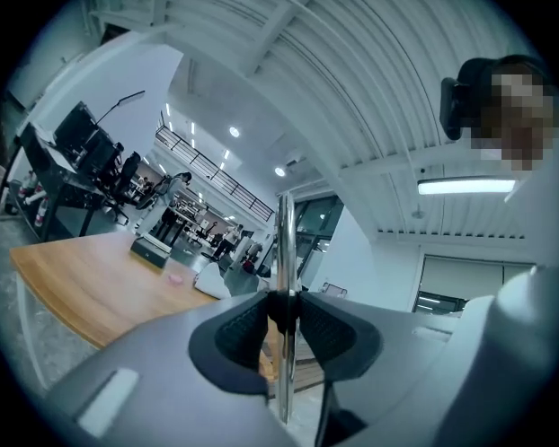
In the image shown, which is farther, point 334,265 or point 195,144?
point 195,144

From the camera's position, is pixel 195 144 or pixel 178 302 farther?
pixel 195 144

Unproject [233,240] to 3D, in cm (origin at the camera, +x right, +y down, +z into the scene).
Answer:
(-165.6, 59.3, 469.4)

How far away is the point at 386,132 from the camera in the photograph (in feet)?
3.55

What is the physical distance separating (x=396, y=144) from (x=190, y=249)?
15.871 feet

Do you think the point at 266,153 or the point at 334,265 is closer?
the point at 334,265

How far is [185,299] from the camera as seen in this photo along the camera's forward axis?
1.945 feet

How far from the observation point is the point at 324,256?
3.60 m

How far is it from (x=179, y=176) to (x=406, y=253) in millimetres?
4704

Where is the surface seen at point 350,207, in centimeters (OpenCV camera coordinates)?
(125.6, -28.1, 221.2)

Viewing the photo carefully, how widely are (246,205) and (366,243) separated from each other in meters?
5.83

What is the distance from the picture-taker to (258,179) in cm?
756.4

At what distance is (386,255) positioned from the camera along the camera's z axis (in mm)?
2369

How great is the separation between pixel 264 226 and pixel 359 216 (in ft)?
18.49

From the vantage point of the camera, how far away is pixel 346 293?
2.54m

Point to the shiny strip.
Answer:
(284, 257)

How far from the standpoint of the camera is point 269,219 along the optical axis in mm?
7617

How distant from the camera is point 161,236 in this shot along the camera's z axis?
96.46 inches
